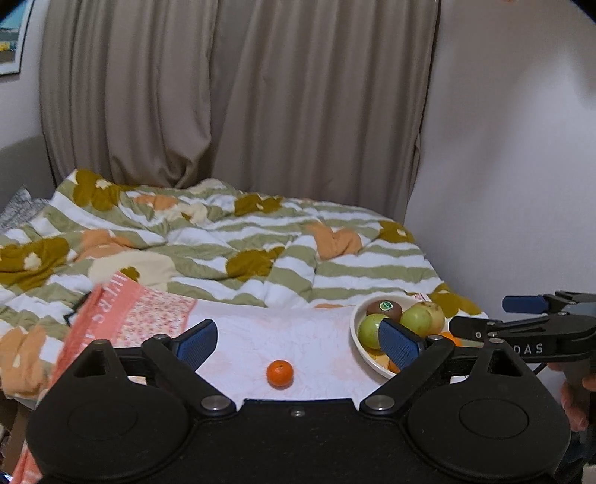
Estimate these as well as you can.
Where along the depth axis is the pink patterned towel, counting from the camera? Give it in mm. Not visible? Then just say unknown.
410 millimetres

Are the camera and the spot at pixel <326, 51> less than 2000 millimetres apart? (Y/N)
Y

Report the depth value at the spot at pixel <339, 207>. Give it in mm.
1422 millimetres

Point to a striped flowered quilt. Not visible? Then just say unknown.
<260, 242>

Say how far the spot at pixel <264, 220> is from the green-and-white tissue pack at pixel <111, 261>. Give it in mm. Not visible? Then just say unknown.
unknown

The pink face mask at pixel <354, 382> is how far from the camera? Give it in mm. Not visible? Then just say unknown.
unknown

between the white wall at pixel <502, 167> and the spot at pixel <176, 306> which is further from camera
Not visible? Then just say unknown.
the white wall at pixel <502, 167>

